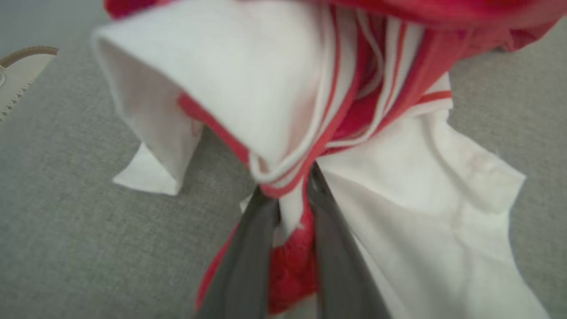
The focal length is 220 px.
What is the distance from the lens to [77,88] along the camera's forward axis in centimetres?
9.6

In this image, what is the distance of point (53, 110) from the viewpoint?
0.09m

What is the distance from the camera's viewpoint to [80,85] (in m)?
0.10

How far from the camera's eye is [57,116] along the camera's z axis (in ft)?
0.29

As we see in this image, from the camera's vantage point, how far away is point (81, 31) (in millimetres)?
101

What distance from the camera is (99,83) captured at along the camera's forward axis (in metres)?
0.10

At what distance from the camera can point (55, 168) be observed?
8.6cm

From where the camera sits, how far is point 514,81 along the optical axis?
0.336ft

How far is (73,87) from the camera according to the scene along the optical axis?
0.312 feet
